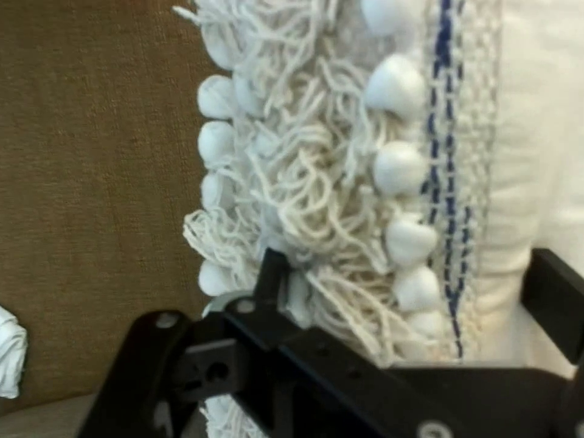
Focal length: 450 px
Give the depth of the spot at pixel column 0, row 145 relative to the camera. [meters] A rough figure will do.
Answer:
around 0.59 m
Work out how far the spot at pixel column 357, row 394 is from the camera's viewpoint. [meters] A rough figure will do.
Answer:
around 0.08 m
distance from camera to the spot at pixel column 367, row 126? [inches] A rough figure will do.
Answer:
around 5 in
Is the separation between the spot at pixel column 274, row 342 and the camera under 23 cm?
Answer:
yes
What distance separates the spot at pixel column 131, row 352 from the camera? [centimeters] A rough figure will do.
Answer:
around 10 cm
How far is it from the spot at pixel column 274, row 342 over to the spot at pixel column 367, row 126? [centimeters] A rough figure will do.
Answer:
around 6 cm
